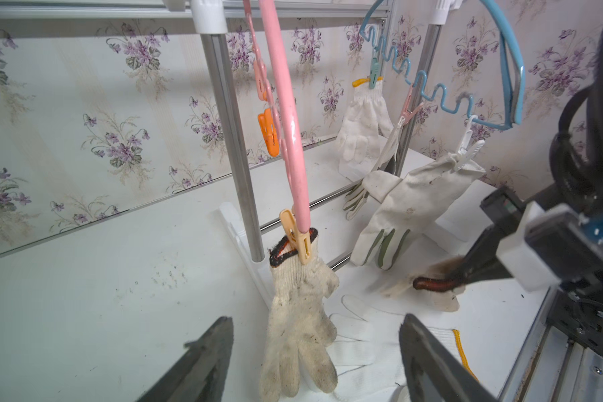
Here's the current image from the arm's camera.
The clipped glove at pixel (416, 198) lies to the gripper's right.
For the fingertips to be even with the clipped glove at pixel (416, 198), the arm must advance twenty-eight centimetres.
